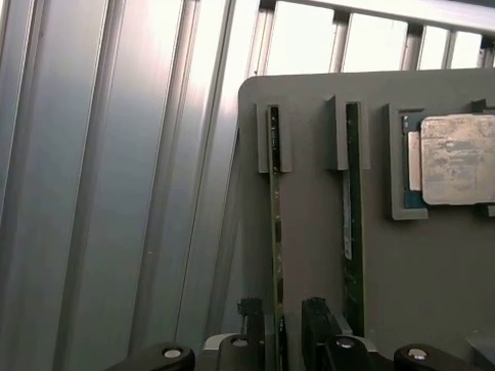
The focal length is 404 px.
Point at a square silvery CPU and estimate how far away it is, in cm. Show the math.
Location: (459, 161)
Endpoints: (464, 113), (464, 204)
Span in the image = 204 - 113 = 91 px
Real span ~ 4.4 cm
Depth = focal length * real span / span in the image = 404 * 4.4 / 91 = 19.5 cm
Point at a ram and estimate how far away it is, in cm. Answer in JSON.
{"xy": [276, 250], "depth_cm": 18.8}
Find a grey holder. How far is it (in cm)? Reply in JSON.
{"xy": [311, 230], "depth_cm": 20.7}
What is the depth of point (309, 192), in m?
0.21
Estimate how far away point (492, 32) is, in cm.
21.2
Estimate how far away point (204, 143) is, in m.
0.21
